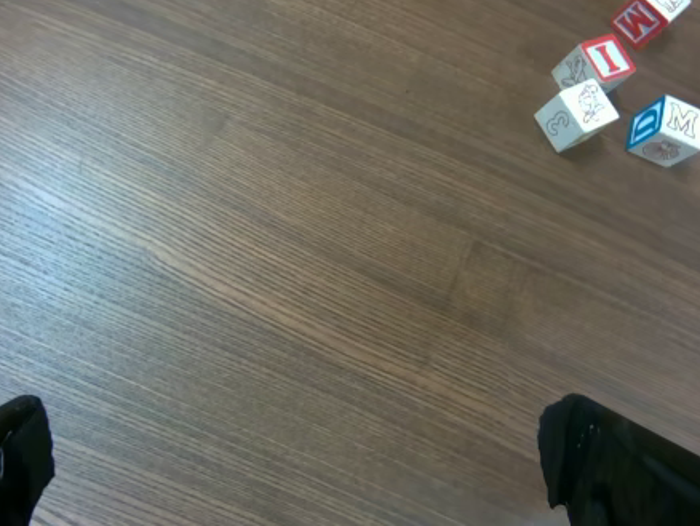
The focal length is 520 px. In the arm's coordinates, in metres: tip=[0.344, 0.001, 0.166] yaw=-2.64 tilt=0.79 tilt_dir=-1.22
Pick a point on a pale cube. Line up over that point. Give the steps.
Pale cube: pixel (579, 112)
Where the gripper would land: (248, 415)
Offset right in the image ≈ 0.191 m
Offset up in the image ≈ 0.176 m
Image right, in the arm's axes = (cos(yaw), sin(yaw)) = (cos(-2.64), sin(-2.64)) = (-0.877, -0.481)
Image up, in the arm's axes = (-sin(yaw), cos(yaw)) = (0.481, -0.877)
Move = offset right × image right + offset up × image up = 0.191 × (-0.877, -0.481) + 0.176 × (0.481, -0.877) = (-0.083, -0.246) m
New position = tip + move = (0.344, 0.001) + (-0.083, -0.246) = (0.261, -0.245) m
Length of the move = √((-0.083)² + (-0.246)²) = 0.260 m
Lined up already (within 0.02 m)? 0.260 ≥ 0.02, so no
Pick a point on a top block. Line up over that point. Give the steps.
Top block: pixel (660, 0)
Where the gripper would land: (248, 415)
Offset right in the image ≈ 0.266 m
Offset up in the image ≈ 0.269 m
Image right, in the arm's axes = (cos(yaw), sin(yaw)) = (cos(-2.64), sin(-2.64)) = (-0.877, -0.481)
Image up, in the arm's axes = (-sin(yaw), cos(yaw)) = (0.481, -0.877)
Move = offset right × image right + offset up × image up = 0.266 × (-0.877, -0.481) + 0.269 × (0.481, -0.877) = (-0.104, -0.364) m
New position = tip + move = (0.344, 0.001) + (-0.104, -0.364) = (0.240, -0.363) m
Length of the move = √((-0.104)² + (-0.364)²) = 0.379 m
Lined up already (within 0.02 m)? 0.379 ≥ 0.02, so no
